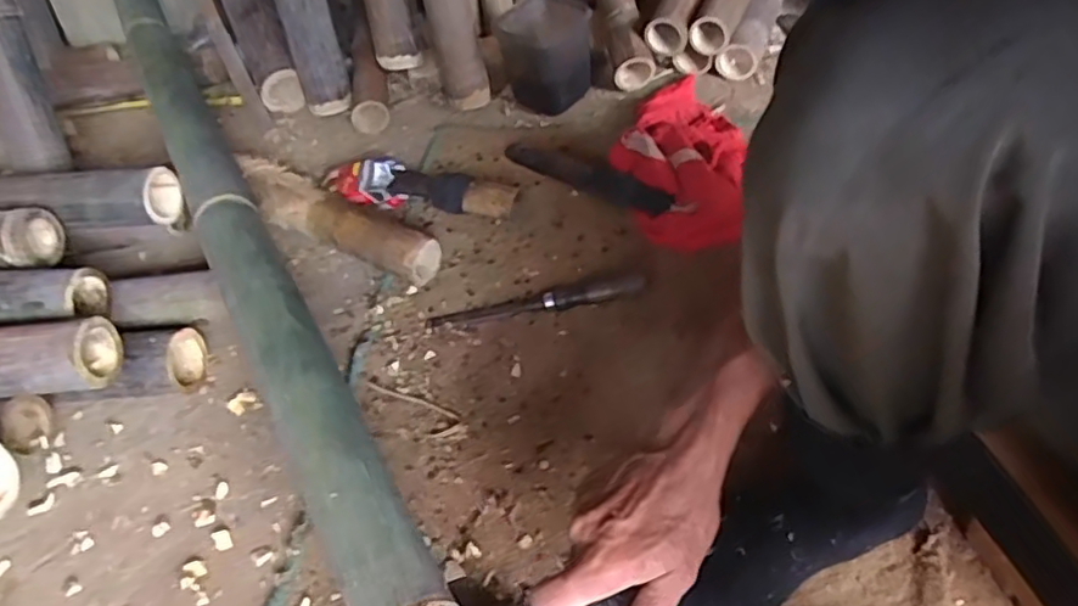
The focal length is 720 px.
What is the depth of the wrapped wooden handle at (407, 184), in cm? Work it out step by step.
Edge pixels: (326, 172), (514, 202)
Actual span parallel to the image plane ~ 24.5 cm
Span in pixels = sqrt((514 - 326)**2 + (202 - 172)**2) = 190 px
Distance from the camera = focal length * actual span / span in pixels = 720 * 24.5 / 190 = 92.8 cm
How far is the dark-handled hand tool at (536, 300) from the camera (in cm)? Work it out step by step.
Edge pixels: (426, 327), (646, 278)
Actual span parallel to the image plane ~ 24.4 cm
Span in pixels = sqrt((646 - 426)**2 + (327 - 278)**2) = 225 px
Distance from the camera = focal length * actual span / span in pixels = 720 * 24.4 / 225 = 78.1 cm
